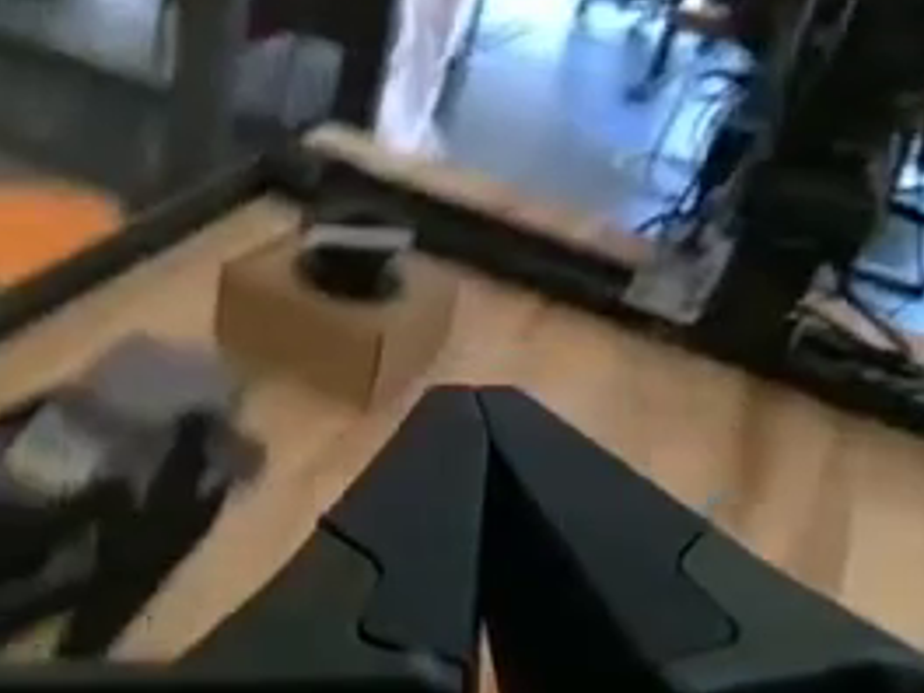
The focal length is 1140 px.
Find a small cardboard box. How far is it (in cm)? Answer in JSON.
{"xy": [351, 344], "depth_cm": 61.8}
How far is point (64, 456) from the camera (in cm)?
52.3
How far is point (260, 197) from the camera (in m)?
0.859
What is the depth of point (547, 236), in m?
0.862
